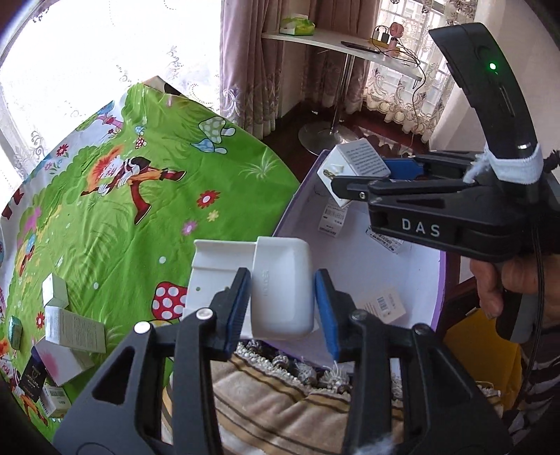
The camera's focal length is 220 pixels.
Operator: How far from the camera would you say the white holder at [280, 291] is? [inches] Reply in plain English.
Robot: The depth is 4.3 inches.
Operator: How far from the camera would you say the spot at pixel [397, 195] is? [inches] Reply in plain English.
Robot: The depth is 4.0 inches.
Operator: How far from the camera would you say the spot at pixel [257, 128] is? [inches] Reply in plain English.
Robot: The depth is 42.6 inches.
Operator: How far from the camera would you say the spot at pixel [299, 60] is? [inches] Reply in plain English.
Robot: The depth is 45.8 inches.
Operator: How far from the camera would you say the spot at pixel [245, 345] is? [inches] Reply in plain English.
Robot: The depth is 7.6 inches.
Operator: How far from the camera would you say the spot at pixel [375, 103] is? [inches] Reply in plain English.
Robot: The depth is 54.4 inches.
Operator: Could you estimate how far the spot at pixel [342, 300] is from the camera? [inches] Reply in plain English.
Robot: 3.5 inches from the camera.
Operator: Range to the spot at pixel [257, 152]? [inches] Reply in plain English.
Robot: That's 13.5 inches.
